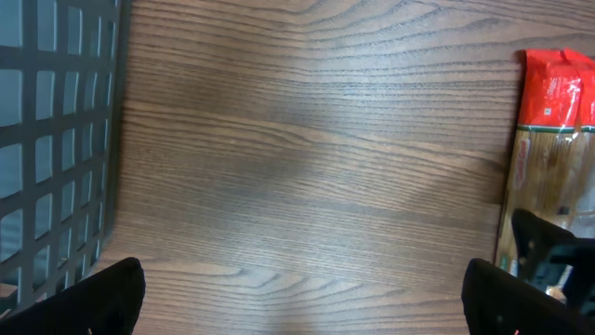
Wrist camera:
<question>What distance separates the spot at pixel (x=318, y=196) from the camera?</question>
<answer>306mm</answer>
<question>what depth is the spot at pixel (x=252, y=212) at</question>
<answer>310mm</answer>
<question>The spot at pixel (x=231, y=213): how much farther than the spot at pixel (x=340, y=36)?</question>
<answer>43mm</answer>
<question>The spot at pixel (x=252, y=212) and the spot at pixel (x=318, y=196): distance?</question>
<answer>69mm</answer>
<question>200mm — is the spot at pixel (x=238, y=243) closer than that to the camera? Reply YES or NO.</question>
<answer>NO</answer>
<question>From this vantage point, how far off is the spot at pixel (x=344, y=316)?</question>
<answer>346mm</answer>
